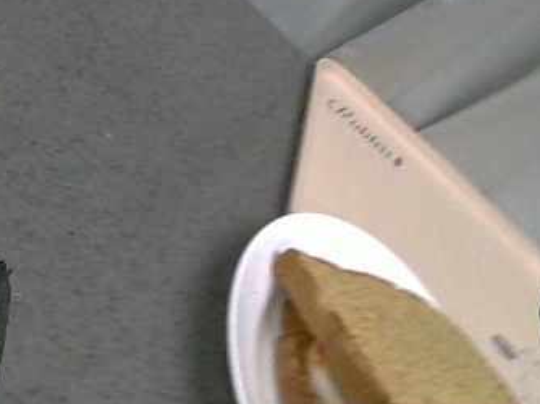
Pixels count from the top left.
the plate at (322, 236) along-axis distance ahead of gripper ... 25.9 centimetres
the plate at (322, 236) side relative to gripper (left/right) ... right
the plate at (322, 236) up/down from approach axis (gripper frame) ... 17.8 centimetres down
